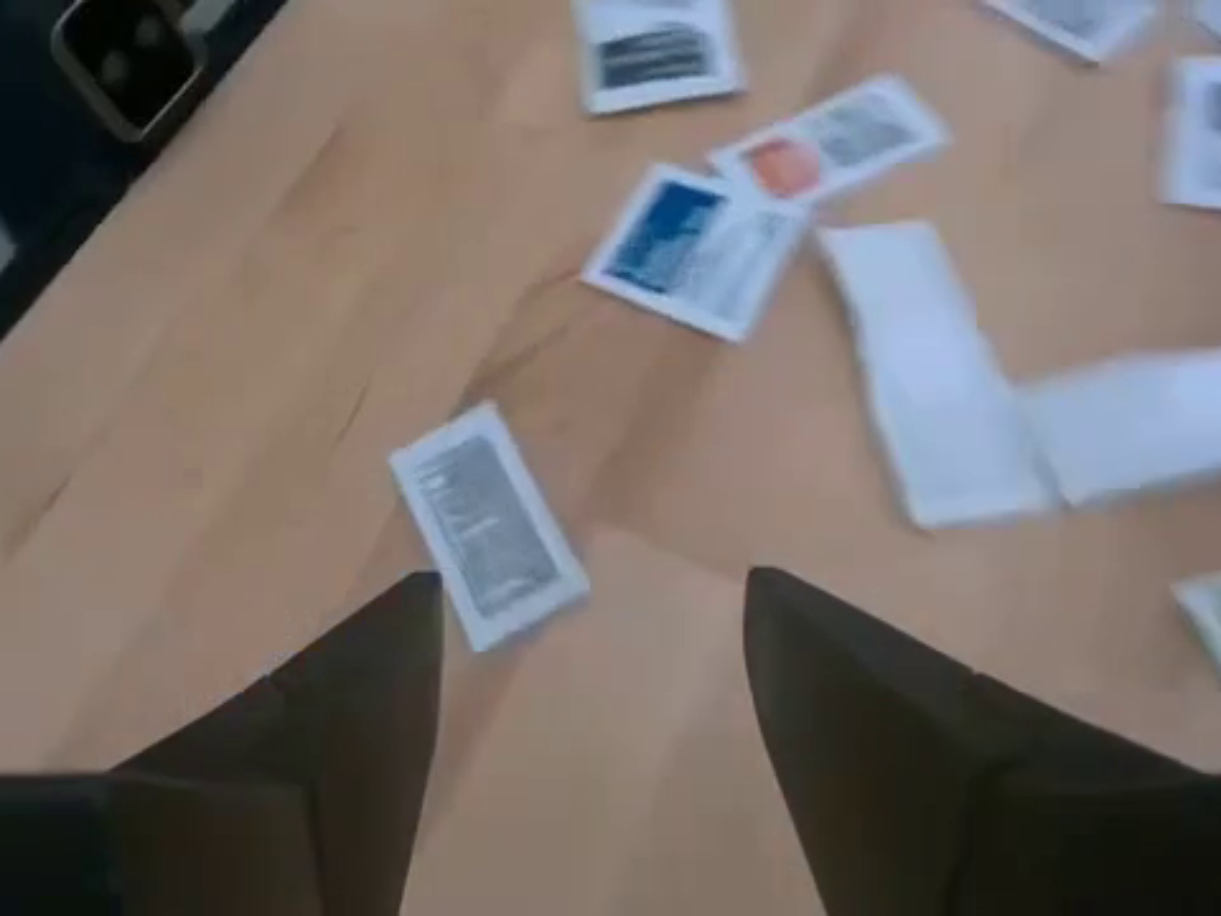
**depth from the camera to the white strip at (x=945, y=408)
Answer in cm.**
Roughly 20.9 cm.

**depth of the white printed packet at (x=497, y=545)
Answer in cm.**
Roughly 21.2 cm.

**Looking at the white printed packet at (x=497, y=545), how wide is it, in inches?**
The white printed packet at (x=497, y=545): about 1.2 in.

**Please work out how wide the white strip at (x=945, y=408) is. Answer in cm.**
I'd put it at 3.4 cm.

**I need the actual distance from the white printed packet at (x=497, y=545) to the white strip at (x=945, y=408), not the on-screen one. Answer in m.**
The distance is about 0.120 m.

